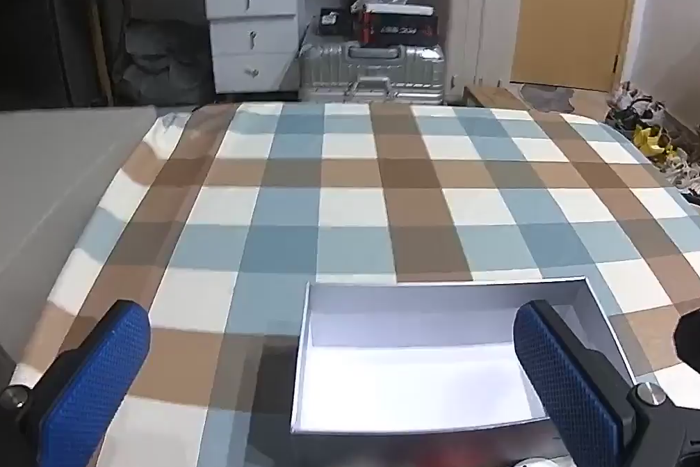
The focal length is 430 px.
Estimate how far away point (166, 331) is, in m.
0.281
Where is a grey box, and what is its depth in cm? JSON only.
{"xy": [409, 376], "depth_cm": 25.3}
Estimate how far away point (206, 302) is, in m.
0.307
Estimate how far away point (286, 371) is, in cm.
25.8
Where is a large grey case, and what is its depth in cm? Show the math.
Pixel: (336, 71)
Endpoints: (300, 64), (443, 75)
Size in the image = √((443 - 300)² + (75 - 64)²) = 143 px
Physical size ≈ 45.7 cm
Distance = focal length · physical size / size in the image = 430 · 45.7 / 143 = 137.4 cm
